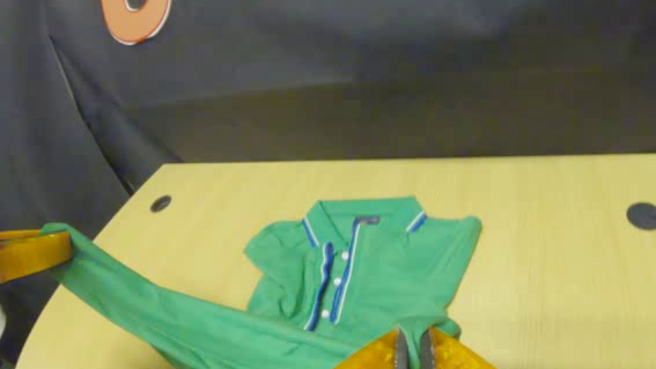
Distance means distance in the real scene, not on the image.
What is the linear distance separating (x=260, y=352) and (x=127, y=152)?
2.946ft

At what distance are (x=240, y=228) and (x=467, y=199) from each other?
13.85 inches

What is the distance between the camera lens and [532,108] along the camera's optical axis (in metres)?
0.42

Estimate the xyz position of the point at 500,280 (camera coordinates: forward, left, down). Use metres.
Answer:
(0.360, -0.183, 0.122)

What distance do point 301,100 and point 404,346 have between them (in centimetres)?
48.3

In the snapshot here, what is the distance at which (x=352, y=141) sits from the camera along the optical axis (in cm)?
59.5

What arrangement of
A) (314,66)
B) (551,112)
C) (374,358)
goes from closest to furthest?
(374,358) → (551,112) → (314,66)

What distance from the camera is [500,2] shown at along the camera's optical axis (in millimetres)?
327

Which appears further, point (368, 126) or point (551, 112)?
point (368, 126)

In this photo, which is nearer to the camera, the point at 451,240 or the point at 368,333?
the point at 368,333

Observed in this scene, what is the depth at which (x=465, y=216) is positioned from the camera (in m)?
0.43

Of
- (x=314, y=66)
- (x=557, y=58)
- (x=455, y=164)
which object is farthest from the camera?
(x=455, y=164)

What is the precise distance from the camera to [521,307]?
325 millimetres

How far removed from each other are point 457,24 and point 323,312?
40.4 centimetres

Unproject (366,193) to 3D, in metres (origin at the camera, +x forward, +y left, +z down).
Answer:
(0.558, -0.057, 0.016)

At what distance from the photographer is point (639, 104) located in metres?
0.34

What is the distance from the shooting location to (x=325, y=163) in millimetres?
658

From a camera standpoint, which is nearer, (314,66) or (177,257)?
(314,66)

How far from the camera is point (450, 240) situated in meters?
0.42

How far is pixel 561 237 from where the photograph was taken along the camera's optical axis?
0.37 m

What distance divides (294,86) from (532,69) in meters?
0.33

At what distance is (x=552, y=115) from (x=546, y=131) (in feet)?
0.11

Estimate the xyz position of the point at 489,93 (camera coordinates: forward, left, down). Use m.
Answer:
(0.426, -0.203, -0.134)
